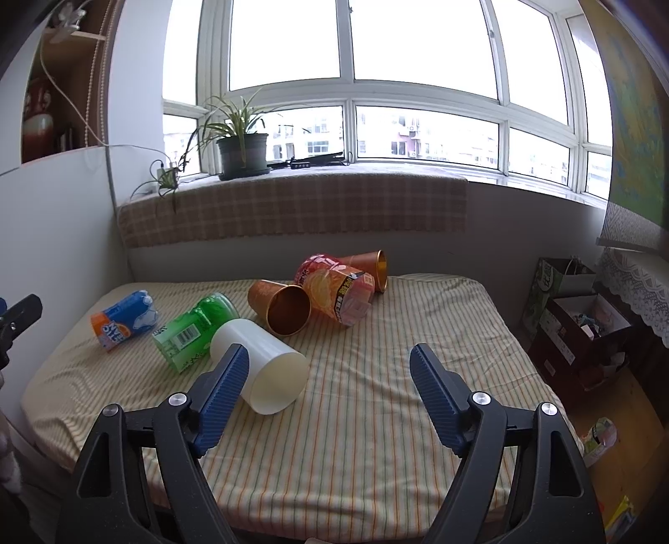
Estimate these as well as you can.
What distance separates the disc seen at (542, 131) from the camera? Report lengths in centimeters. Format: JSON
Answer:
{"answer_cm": null}
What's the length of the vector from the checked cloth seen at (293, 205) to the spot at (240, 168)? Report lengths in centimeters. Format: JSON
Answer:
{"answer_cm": 20.3}
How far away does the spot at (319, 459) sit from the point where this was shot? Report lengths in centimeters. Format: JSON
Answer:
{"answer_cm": 18.7}
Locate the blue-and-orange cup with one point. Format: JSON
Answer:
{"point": [123, 320]}
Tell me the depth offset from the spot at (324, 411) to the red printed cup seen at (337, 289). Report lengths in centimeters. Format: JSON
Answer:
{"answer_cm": 9.4}
